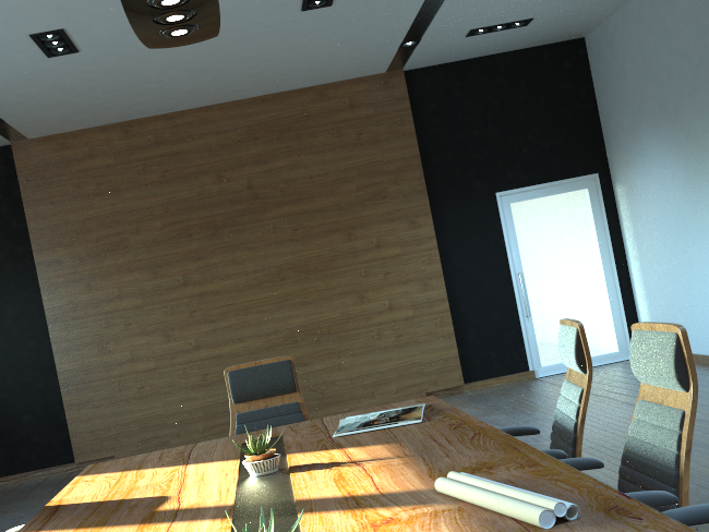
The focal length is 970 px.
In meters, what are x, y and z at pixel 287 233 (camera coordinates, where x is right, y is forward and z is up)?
(-0.75, 10.79, 0.36)

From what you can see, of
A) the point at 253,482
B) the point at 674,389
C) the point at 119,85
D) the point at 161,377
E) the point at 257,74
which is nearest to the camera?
the point at 674,389

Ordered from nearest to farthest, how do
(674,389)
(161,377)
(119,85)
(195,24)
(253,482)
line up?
(674,389)
(253,482)
(195,24)
(119,85)
(161,377)

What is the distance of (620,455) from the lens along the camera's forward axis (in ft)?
21.0

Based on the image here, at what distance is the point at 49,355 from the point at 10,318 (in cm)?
60

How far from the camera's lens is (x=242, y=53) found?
8.91 metres

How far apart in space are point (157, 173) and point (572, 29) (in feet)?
15.7

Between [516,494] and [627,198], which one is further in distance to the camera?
[627,198]

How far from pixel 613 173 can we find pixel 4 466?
7.59 metres

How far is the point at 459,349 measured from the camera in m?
11.0

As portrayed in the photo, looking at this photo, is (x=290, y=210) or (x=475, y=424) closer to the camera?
(x=475, y=424)

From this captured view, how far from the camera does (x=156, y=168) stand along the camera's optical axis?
1067 centimetres

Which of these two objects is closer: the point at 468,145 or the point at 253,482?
the point at 253,482

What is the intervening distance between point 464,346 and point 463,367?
0.81 ft

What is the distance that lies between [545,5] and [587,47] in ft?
6.40

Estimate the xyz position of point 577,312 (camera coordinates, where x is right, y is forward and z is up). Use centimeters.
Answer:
(255, 1120, -54)

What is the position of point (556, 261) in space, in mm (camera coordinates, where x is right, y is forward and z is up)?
(2306, 11203, 50)

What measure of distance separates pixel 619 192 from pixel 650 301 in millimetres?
1292

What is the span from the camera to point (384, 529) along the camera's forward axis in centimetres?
245

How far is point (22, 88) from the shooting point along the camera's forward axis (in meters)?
8.51

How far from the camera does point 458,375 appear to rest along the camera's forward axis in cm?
1091

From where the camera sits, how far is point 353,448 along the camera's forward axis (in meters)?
3.77

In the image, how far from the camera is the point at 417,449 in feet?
11.5
